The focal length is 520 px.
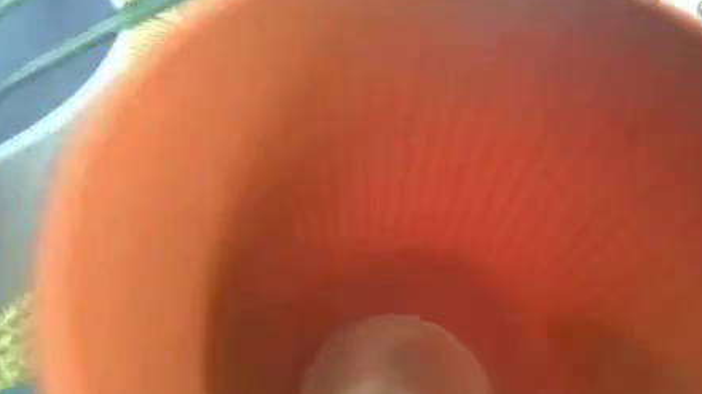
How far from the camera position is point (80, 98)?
11.0 cm

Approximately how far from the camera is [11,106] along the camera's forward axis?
15.7cm

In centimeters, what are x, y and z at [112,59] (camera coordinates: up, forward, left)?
(3.1, 12.3, 5.5)

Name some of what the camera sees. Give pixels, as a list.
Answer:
- cup (401, 249)

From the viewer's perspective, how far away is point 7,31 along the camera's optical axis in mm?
169

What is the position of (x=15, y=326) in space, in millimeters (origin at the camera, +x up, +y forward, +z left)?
(-37, 150, 95)

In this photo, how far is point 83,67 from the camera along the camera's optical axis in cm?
13.7

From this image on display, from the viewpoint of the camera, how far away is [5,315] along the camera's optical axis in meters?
0.152

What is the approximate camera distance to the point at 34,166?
0.105 metres

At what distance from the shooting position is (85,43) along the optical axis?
0.134 m

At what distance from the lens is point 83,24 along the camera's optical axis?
0.492ft
